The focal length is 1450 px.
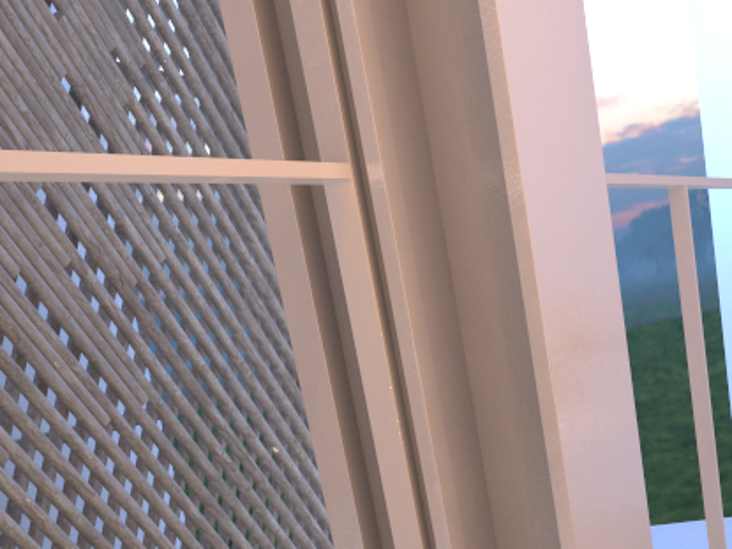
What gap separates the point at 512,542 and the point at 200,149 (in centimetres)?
338

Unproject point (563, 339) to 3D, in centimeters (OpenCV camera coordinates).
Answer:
(11, 3, 88)

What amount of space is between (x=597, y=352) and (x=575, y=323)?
37mm

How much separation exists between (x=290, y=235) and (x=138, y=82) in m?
3.18

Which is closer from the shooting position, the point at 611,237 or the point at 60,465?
the point at 611,237

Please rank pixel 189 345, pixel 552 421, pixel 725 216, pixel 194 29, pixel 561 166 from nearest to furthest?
pixel 552 421 < pixel 561 166 < pixel 189 345 < pixel 194 29 < pixel 725 216

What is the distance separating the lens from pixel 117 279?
3691mm

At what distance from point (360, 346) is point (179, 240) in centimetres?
316

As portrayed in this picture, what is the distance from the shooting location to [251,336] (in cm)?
446

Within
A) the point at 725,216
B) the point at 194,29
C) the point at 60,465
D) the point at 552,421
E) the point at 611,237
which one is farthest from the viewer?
the point at 725,216

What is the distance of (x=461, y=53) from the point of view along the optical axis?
0.95 meters

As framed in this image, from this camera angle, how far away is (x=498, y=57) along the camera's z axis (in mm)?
863

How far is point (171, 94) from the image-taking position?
4.17 m

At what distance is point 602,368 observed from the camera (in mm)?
939

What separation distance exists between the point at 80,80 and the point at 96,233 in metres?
0.32

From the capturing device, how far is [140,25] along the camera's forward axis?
13.5ft

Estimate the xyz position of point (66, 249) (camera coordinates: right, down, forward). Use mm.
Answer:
(-642, -33, 3522)

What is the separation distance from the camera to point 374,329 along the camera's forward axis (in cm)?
90

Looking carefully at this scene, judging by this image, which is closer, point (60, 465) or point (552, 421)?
point (552, 421)

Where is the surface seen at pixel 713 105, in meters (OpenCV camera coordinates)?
(1.92, -0.88, 8.94)

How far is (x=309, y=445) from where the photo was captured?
454cm

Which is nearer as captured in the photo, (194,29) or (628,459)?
(628,459)

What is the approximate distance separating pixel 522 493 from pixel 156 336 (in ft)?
9.59
